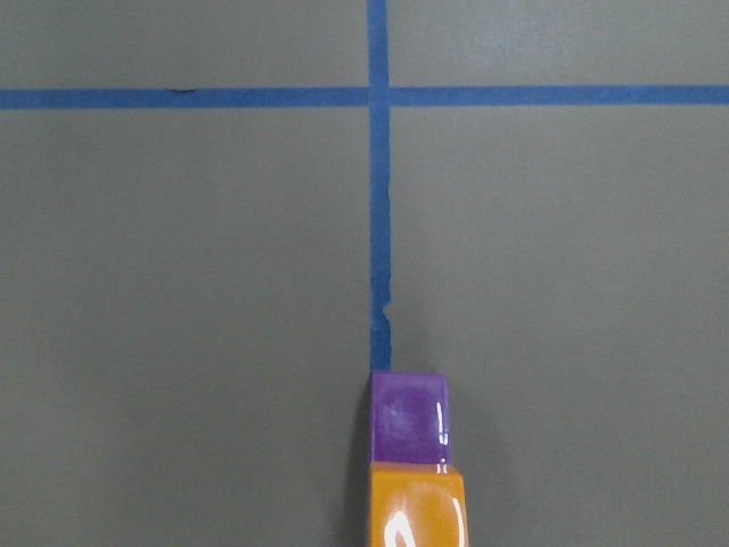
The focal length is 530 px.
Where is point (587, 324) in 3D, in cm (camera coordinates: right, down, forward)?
(10.2, 2.4, 24.2)

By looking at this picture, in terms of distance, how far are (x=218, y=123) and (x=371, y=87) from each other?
0.077 metres

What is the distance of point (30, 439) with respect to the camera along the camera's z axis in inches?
9.25

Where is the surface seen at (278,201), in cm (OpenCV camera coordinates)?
(-4.1, -3.4, 25.0)

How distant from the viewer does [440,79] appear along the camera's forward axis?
0.848 feet

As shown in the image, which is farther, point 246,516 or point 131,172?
point 131,172

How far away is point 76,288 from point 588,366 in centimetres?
23.8

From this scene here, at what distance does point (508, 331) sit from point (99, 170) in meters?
0.207

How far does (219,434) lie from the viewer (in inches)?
9.26

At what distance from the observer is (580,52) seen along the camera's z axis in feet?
0.854

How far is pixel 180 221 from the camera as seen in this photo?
0.249 m

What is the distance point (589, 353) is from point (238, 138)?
193 mm

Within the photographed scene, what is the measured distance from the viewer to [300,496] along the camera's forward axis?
0.232 m

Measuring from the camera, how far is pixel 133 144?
25.4 centimetres

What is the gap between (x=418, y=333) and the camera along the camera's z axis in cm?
24.2

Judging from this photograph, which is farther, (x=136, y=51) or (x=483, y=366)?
(x=136, y=51)

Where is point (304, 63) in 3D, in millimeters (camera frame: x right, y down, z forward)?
(-30, -103, 259)

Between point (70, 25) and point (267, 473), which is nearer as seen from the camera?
point (267, 473)

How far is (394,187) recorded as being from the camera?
0.824 ft

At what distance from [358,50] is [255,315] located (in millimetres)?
139

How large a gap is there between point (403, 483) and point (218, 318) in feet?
0.378
